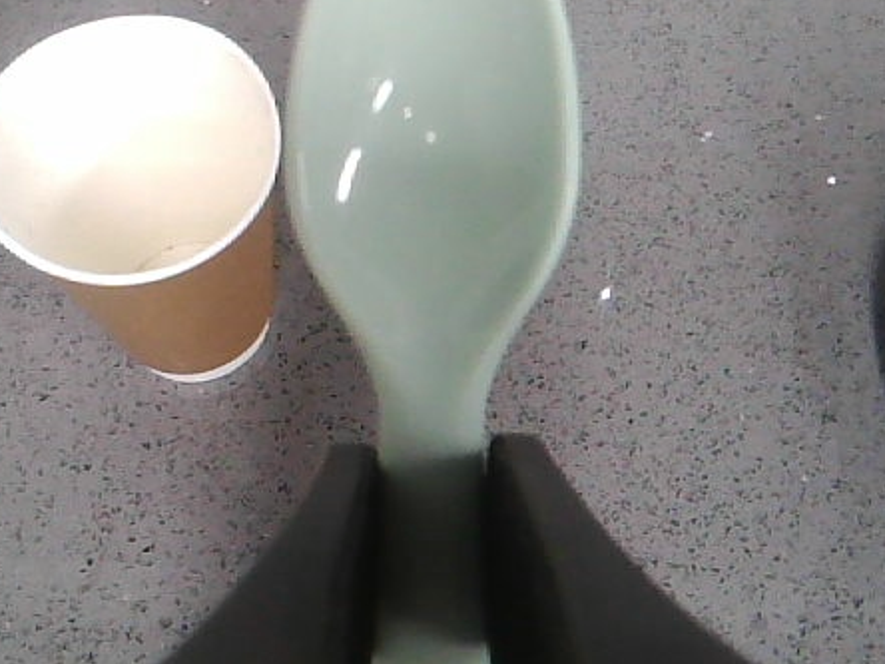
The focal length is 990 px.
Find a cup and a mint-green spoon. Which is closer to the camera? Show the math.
Cup: at (122, 146), depth ≈ 33.3 cm
Mint-green spoon: at (433, 136), depth ≈ 14.2 cm
Depths: 14.2 < 33.3
Closer: mint-green spoon
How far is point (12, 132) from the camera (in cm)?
29.4
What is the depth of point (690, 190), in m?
0.43
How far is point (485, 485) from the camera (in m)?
0.11
